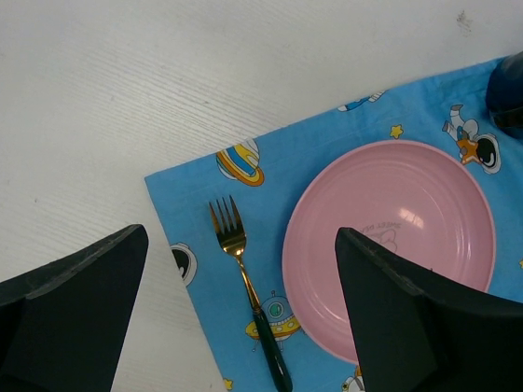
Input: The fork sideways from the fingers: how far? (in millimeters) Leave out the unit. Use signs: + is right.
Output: -15
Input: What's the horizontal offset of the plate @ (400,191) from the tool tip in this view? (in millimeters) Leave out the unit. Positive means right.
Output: +136
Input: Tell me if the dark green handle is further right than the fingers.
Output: yep
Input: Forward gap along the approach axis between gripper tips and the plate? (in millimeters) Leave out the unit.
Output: 128
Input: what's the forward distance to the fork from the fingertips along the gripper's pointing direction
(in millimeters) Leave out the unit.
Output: 88
